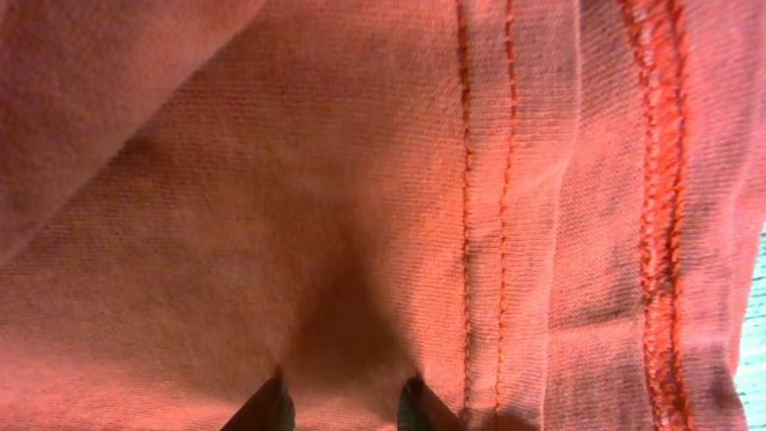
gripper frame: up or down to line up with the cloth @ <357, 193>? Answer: Up.
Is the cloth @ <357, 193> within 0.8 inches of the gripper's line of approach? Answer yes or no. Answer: No.
